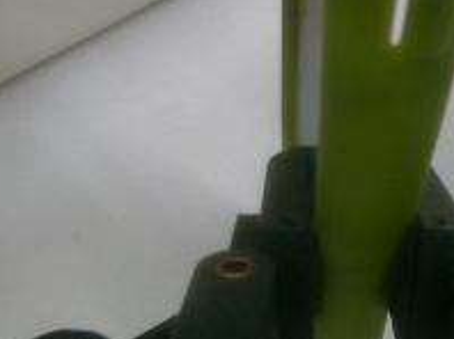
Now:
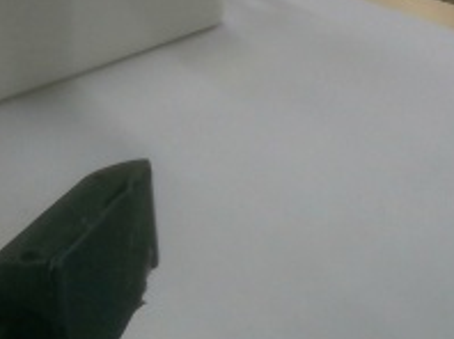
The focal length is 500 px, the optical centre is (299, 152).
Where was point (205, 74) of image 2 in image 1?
[270, 16]
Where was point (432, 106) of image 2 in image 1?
out of view
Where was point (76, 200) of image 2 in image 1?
on the gripper
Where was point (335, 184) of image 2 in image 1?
out of view
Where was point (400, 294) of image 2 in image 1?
out of view
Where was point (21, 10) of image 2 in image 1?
out of view
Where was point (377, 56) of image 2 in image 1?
out of view
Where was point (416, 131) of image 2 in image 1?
out of view
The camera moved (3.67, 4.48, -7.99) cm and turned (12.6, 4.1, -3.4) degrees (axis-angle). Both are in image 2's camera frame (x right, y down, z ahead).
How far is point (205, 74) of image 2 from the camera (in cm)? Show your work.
Same point in image 1: (270, 16)
Lens distortion: small
Without the rotation = (270, 16) rotated by (-12.6, -4.1, 3.4) degrees = (240, 126)
Shift in y = 126 − 74 = 52 px
Pixels from centre = 126 − 152 = -26 px
Depth = (focal length × move down − pixels from centre × move ahead) / shift = (500 × 4.48 − (-26) × (-7.99)) / 52 = (2240 − 207.74) / 52 = 2032.26 / 52 = 39.1 cm
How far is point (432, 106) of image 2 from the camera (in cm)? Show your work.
Same point in image 1: out of view, so can't triangulate
Depth by eye ≈ 35.1 cm
